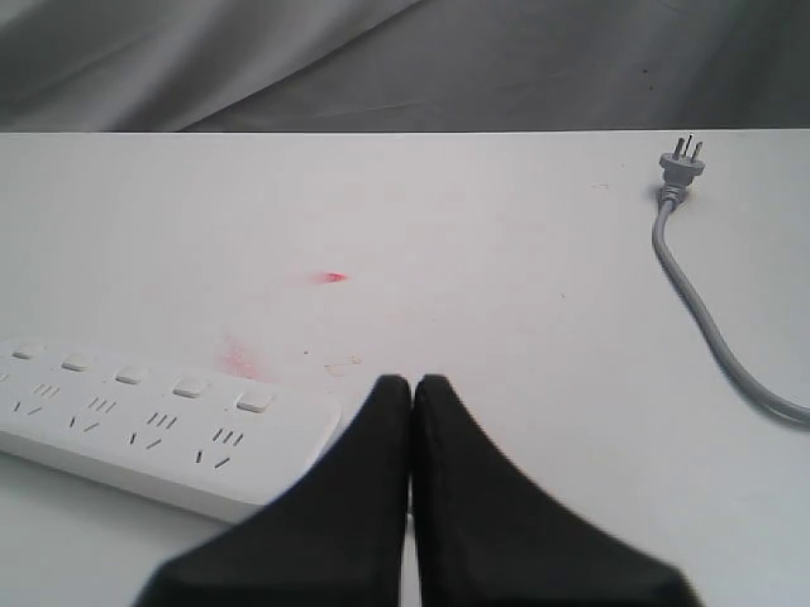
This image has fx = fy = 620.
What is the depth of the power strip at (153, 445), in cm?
35.6
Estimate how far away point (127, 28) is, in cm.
123.6
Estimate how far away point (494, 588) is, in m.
0.051
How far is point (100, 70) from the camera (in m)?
1.299
